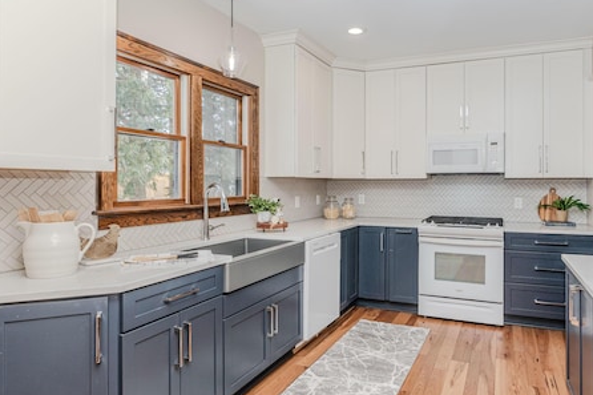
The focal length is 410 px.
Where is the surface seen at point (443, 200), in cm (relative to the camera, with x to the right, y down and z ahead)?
(159, 3, 430)

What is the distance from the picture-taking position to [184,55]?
284cm

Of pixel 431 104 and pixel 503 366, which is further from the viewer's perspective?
pixel 431 104

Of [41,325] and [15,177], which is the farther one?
[15,177]

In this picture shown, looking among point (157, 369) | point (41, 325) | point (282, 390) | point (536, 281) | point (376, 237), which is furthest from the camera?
point (376, 237)

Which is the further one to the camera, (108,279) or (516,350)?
(516,350)

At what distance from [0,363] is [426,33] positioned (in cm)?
341

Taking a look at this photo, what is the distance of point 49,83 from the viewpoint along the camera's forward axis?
5.89 ft

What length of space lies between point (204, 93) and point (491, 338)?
2977mm

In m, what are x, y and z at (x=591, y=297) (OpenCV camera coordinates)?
(1.23, 0.42, 1.61)

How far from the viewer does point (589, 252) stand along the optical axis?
3.13m

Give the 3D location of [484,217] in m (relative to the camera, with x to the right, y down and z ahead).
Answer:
(1.95, 0.21, 4.08)

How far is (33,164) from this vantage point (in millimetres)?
1763

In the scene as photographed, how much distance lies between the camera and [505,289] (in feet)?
11.3

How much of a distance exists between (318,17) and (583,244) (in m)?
2.83

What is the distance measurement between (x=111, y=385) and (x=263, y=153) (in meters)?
2.31

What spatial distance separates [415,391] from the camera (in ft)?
8.19

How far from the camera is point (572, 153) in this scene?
344 centimetres

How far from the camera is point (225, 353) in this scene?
234 centimetres

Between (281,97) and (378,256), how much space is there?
5.75 ft

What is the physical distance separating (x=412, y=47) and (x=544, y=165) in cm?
165

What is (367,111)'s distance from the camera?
4.33 metres

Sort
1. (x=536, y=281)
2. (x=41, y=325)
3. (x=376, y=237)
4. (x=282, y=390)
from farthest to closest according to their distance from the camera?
(x=376, y=237)
(x=536, y=281)
(x=282, y=390)
(x=41, y=325)
